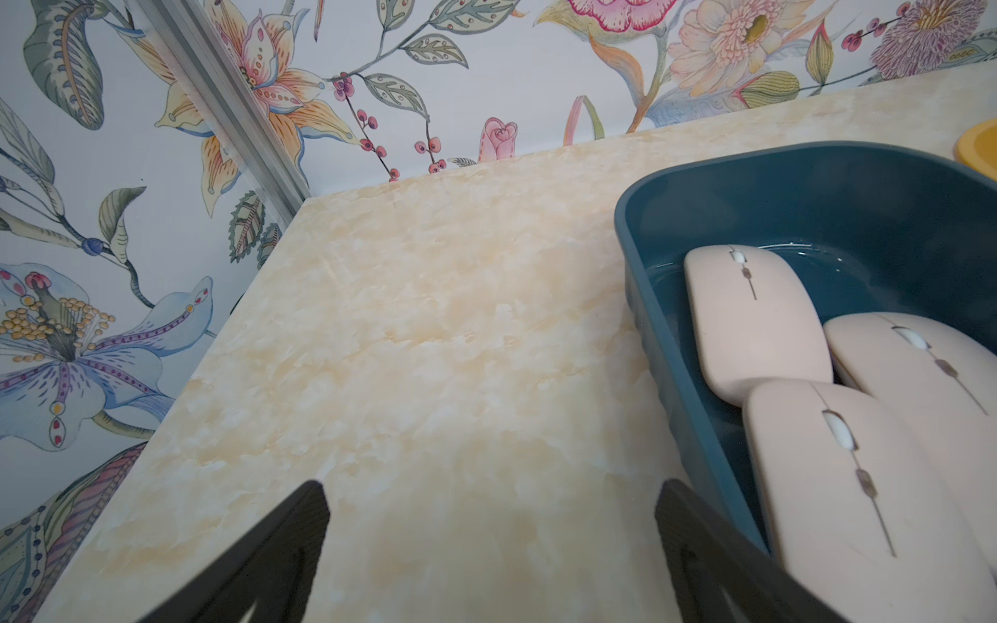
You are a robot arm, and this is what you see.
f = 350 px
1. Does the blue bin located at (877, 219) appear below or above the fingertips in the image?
The blue bin located at (877, 219) appears above the fingertips in the image.
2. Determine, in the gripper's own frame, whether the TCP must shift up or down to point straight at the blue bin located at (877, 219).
Shift up.
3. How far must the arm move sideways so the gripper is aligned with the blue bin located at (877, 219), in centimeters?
Roughly 22.0 centimeters right.
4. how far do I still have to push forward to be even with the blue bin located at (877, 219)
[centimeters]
Approx. 13.7 centimeters.
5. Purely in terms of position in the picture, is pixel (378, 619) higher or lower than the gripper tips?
In the picture, pixel (378, 619) appears lower than the gripper tips.
